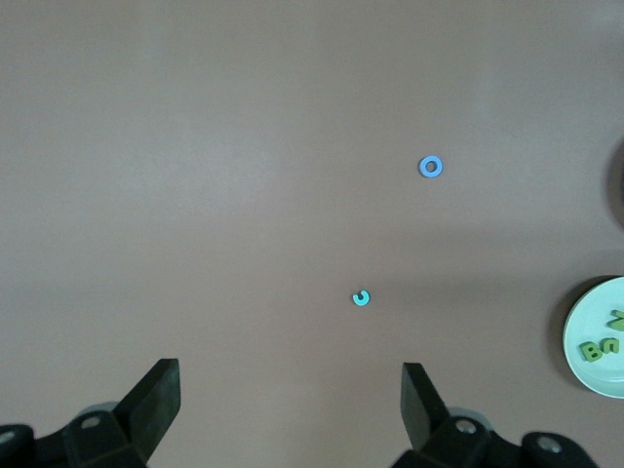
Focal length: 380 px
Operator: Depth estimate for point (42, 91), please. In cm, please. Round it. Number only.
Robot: 59
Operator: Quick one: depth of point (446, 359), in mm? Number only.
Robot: 621
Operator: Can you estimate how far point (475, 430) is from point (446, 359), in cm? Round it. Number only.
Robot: 57
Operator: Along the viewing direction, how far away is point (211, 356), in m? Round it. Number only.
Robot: 0.63
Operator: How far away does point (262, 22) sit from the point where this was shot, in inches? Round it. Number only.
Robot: 22
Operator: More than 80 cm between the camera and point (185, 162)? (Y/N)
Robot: N
